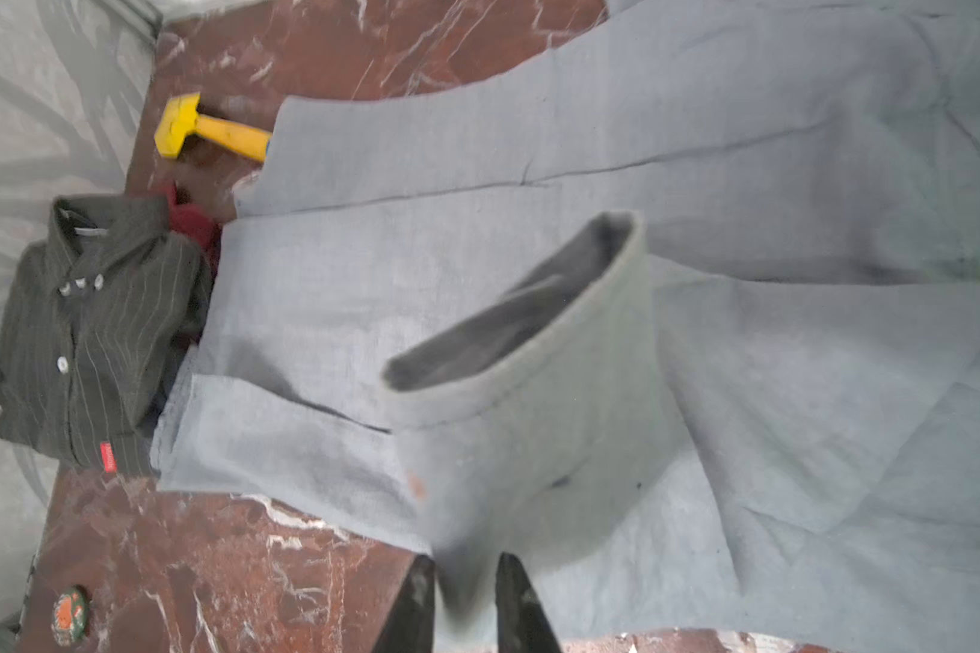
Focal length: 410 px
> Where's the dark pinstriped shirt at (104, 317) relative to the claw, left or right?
That's left.
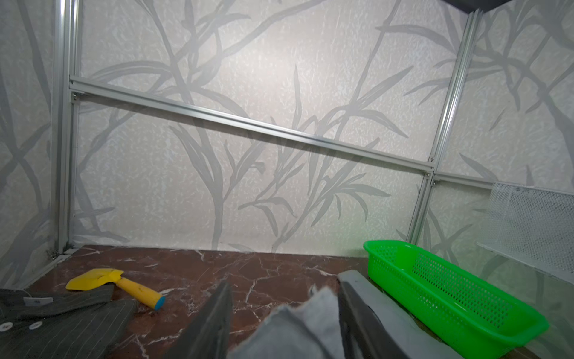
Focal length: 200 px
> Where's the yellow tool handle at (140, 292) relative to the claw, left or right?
That's left.
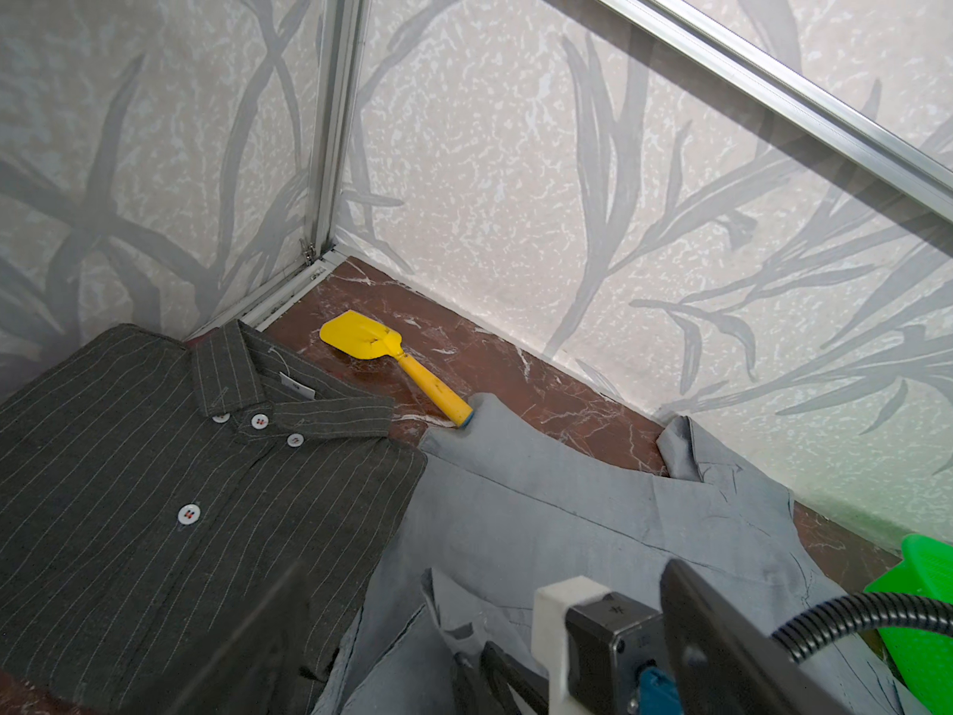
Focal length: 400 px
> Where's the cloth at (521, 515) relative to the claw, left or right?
That's right.
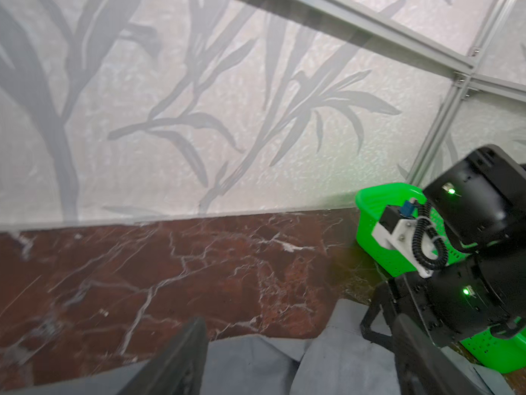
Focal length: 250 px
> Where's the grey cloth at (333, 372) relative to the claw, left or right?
That's right.
